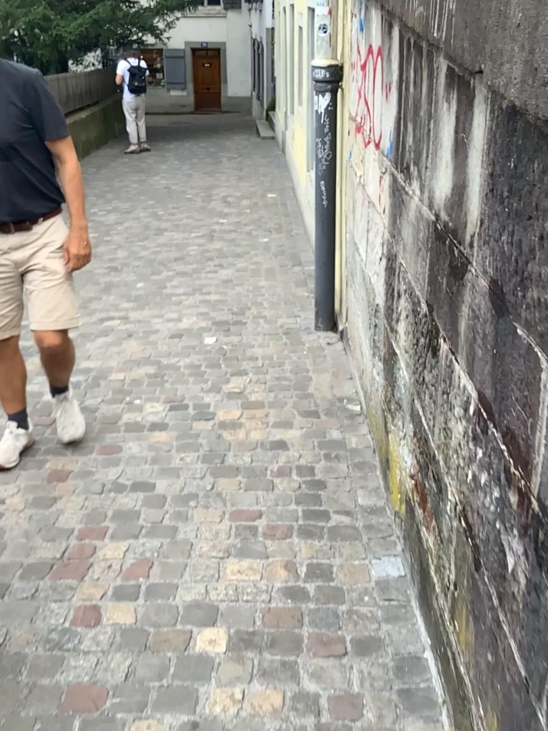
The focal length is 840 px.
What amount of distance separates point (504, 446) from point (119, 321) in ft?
12.3

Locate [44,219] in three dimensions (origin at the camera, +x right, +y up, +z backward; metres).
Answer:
(-0.78, 0.50, -2.85)

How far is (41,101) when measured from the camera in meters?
2.75

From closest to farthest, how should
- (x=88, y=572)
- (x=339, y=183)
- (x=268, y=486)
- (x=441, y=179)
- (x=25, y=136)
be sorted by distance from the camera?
(x=441, y=179)
(x=88, y=572)
(x=25, y=136)
(x=268, y=486)
(x=339, y=183)

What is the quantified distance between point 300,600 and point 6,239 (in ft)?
5.04

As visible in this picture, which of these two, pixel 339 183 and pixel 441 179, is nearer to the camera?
pixel 441 179

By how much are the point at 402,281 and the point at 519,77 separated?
1387mm

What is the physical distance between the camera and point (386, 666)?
2051 millimetres

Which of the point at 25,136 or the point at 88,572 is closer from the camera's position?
the point at 88,572

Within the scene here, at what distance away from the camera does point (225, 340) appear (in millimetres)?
4430

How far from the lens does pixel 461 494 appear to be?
1.65 metres

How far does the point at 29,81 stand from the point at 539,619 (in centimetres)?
235

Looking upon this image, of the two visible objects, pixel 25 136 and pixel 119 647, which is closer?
pixel 119 647

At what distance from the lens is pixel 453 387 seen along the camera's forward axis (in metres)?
1.68

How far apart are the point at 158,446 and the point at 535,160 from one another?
2.34 meters

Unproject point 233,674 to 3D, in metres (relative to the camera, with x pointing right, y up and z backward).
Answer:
(-0.10, -0.74, -2.03)

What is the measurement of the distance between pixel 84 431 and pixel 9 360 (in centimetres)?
54

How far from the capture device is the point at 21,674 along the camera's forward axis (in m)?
2.05

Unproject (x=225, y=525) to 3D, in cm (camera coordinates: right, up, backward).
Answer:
(-15, -51, -270)

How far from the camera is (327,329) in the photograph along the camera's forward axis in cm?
460

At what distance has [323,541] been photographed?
2.59 meters

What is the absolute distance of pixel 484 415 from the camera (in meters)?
1.45

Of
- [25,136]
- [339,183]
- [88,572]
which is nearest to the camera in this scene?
[88,572]
